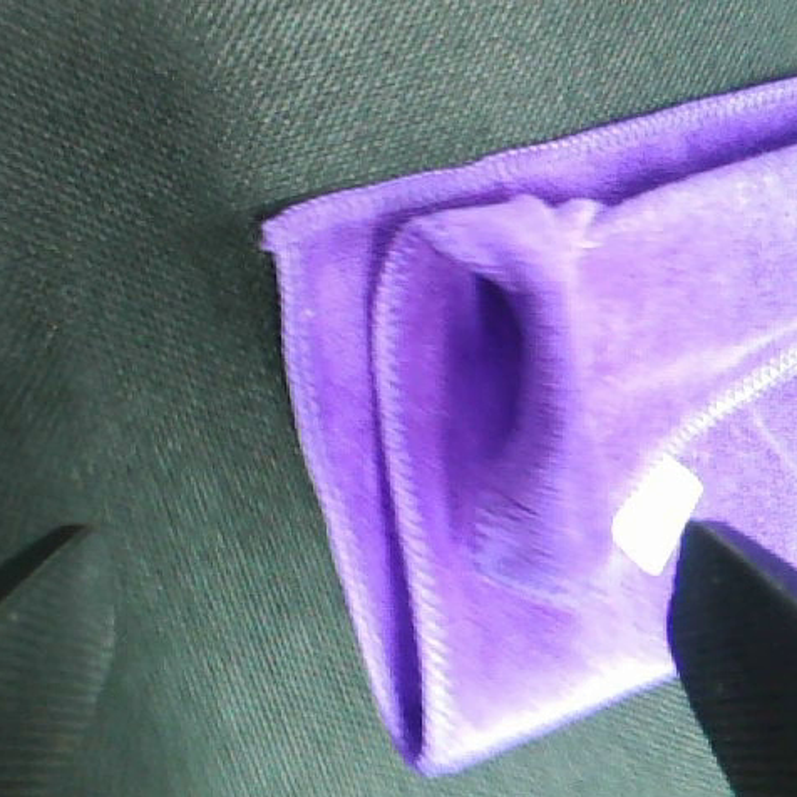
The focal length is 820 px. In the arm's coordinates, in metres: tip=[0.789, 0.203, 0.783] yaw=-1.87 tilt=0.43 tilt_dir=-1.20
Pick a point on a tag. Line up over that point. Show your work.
Tag: at (653, 543)
Where the gripper would land: (306, 498)
Gap right in the image ≈ 0.080 m
Gap up in the image ≈ -0.015 m
Image right, in the arm's axes = (cos(yaw), sin(yaw)) = (cos(-1.87), sin(-1.87)) = (-0.295, -0.956)
Image up, in the arm's axes = (-sin(yaw), cos(yaw)) = (0.956, -0.295)
Move = gap right × image right + gap up × image up = 0.080 × (-0.295, -0.956) + (-0.015) × (0.956, -0.295) = (-0.038, -0.072) m
Goal = tip + move = (0.789, 0.203) + (-0.038, -0.072) = (0.751, 0.131) m
Distance to move = √((-0.038)² + (-0.072)²) = 0.081 m
Lined up already (within 0.02 m)? 0.081 ≥ 0.02, so no
